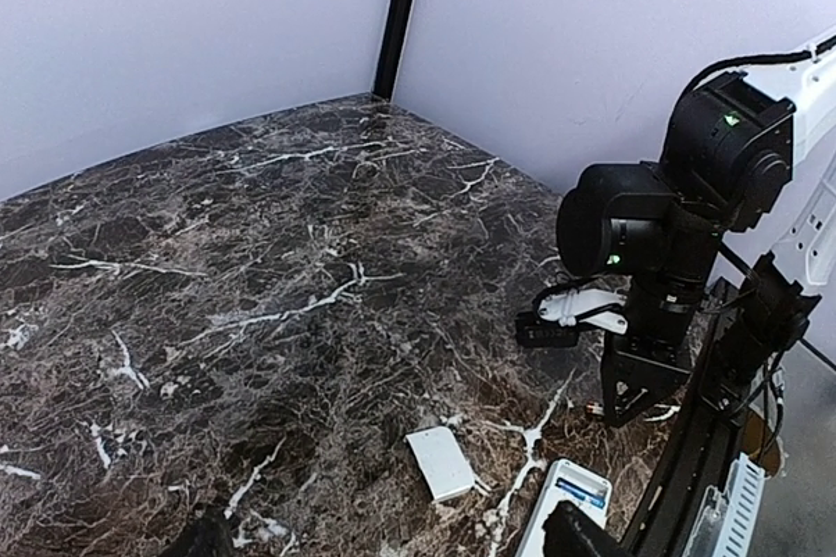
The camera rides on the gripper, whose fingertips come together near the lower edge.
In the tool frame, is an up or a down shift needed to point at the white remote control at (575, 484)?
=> Go down.
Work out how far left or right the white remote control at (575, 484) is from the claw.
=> From here, 14.5 centimeters to the right.
